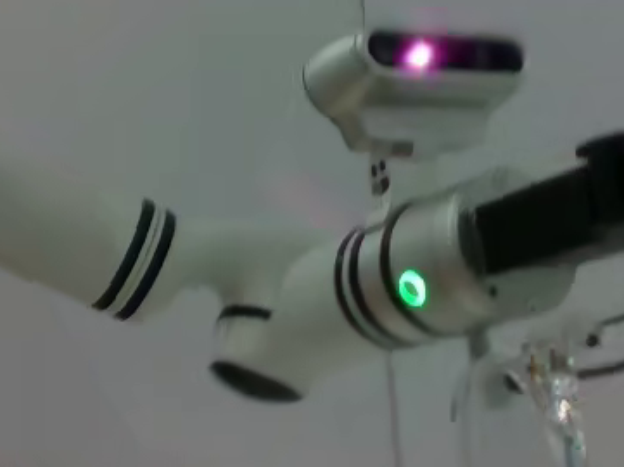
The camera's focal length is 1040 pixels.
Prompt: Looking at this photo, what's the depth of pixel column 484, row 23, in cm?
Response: 76.8 centimetres

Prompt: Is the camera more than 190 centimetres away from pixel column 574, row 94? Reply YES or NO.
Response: NO

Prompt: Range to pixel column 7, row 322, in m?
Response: 0.764 metres

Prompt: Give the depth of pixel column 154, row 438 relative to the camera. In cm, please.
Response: 78.7 centimetres

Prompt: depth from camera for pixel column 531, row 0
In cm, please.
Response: 77.0 centimetres

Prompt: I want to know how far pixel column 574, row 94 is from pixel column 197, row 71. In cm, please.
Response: 28.2 centimetres

